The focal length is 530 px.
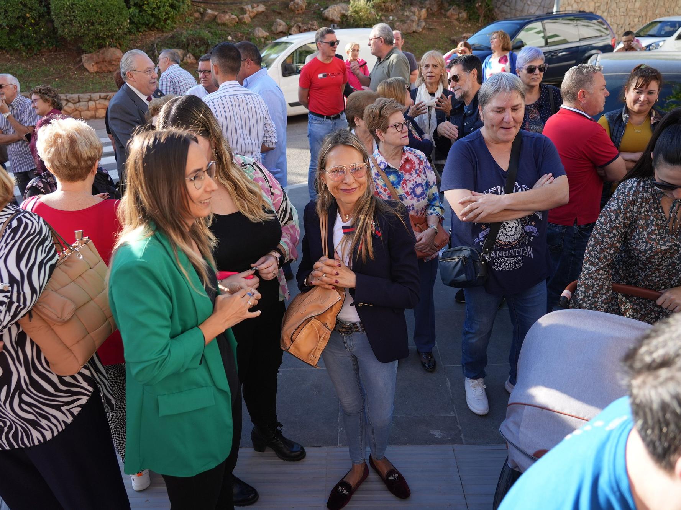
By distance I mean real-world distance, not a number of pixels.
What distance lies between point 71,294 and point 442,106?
4242 mm

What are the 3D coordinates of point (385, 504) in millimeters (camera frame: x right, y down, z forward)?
(238, 1333, 2825)

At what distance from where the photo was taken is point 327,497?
114 inches

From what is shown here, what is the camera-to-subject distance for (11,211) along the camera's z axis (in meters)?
2.04

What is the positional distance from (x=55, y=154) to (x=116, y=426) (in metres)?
1.48

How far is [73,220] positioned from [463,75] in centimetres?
400

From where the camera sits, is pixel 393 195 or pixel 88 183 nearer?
pixel 88 183

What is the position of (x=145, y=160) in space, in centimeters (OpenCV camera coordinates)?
(-71, -35, 192)

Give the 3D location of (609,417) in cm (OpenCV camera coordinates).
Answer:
(56, 34, 111)

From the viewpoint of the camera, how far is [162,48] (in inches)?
624

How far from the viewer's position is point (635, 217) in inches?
102

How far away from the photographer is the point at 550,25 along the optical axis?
13434 mm

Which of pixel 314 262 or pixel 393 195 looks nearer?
pixel 314 262

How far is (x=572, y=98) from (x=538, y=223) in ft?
4.31

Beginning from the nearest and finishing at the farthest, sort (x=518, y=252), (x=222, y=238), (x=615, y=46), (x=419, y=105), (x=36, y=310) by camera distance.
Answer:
(x=36, y=310) < (x=222, y=238) < (x=518, y=252) < (x=419, y=105) < (x=615, y=46)

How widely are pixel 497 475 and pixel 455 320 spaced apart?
1.84 m

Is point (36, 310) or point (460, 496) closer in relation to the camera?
point (36, 310)

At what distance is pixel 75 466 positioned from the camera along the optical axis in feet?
7.11

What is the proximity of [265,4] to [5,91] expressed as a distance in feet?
48.8

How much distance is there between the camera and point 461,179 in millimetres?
3190

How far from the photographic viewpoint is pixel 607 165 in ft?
12.4

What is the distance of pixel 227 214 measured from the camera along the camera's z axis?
2626 millimetres

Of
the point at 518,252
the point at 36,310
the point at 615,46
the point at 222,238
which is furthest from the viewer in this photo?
the point at 615,46
